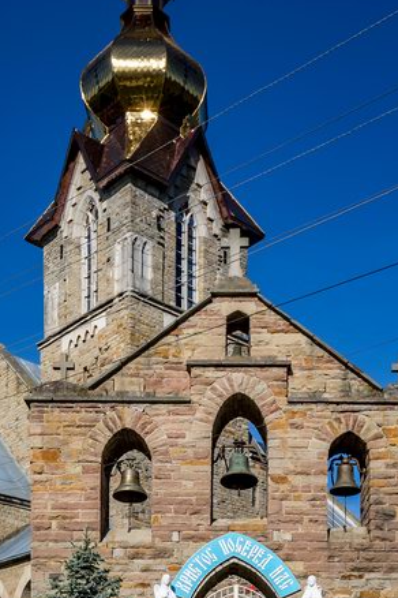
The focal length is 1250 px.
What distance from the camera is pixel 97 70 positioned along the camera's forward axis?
140ft

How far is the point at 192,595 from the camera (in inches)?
769

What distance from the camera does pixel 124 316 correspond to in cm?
3782

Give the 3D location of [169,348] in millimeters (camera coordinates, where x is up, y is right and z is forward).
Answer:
(-845, -497, 21126)

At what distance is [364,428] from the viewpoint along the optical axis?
67.8 feet

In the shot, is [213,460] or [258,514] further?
[258,514]

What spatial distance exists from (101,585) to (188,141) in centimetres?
2452

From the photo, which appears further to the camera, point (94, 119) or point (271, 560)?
point (94, 119)

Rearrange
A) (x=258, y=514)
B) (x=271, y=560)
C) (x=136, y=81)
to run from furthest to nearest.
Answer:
(x=136, y=81) → (x=258, y=514) → (x=271, y=560)

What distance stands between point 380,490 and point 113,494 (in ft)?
14.5

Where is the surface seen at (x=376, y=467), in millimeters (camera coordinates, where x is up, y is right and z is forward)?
(-2770, 2926, 20499)

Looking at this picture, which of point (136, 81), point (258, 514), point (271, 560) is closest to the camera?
point (271, 560)

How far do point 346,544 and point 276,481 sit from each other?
152cm

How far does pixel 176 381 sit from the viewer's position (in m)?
20.9

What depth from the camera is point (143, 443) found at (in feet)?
68.1

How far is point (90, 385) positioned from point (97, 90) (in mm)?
23506

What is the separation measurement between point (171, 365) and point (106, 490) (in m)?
2.39

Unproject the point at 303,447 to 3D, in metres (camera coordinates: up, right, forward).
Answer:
(-2.45, 1.72, 20.58)

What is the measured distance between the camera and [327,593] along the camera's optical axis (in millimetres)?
19845

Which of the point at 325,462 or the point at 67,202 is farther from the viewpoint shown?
the point at 67,202

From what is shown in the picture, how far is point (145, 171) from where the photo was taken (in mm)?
39900

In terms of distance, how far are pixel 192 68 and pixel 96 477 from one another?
2507cm

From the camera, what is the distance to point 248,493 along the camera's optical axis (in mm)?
34984
